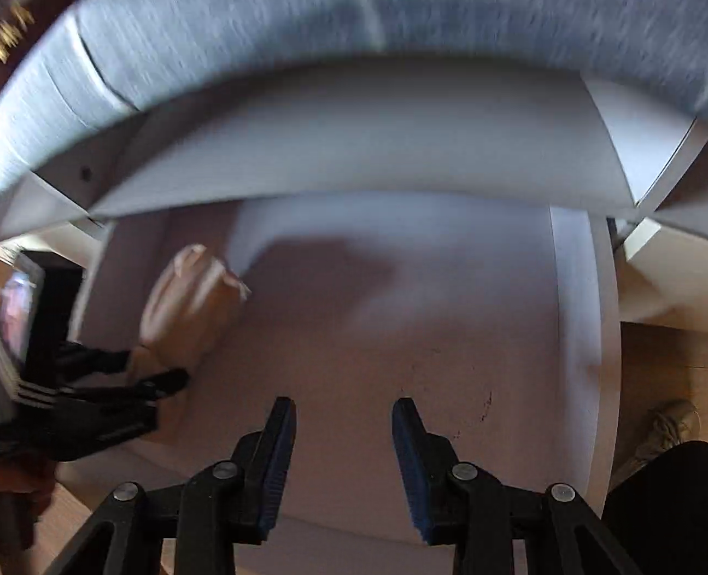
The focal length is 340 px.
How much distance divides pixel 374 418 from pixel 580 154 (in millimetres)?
253

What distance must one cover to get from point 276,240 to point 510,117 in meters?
0.238

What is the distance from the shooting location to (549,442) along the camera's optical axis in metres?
0.203

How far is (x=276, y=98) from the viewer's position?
0.267 m

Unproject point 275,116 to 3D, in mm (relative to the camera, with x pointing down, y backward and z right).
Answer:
(-147, -256, -65)

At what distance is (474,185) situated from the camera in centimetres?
19.7

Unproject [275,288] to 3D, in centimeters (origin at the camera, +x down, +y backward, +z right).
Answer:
(0.0, -30.3, -7.2)

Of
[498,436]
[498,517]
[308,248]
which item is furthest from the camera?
[308,248]

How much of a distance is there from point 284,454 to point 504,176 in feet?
0.652

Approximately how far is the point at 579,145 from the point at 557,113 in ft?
0.114

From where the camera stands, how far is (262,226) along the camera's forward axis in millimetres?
332

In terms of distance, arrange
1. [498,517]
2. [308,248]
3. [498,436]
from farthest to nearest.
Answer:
[308,248] > [498,436] > [498,517]

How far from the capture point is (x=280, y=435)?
8.9cm

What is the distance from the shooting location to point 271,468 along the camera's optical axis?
3.09 inches

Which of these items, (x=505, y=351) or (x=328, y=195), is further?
(x=328, y=195)

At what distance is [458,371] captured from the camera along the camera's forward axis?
0.242 m

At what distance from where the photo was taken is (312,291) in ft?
0.963

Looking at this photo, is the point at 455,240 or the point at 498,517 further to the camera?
the point at 455,240

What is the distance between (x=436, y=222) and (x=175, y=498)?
280 millimetres

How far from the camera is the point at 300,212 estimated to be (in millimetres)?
328

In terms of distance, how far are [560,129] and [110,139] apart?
43.5 cm

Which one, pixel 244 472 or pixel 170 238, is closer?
pixel 244 472

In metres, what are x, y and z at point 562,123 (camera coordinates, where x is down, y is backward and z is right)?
(-0.131, -0.201, 0.161)
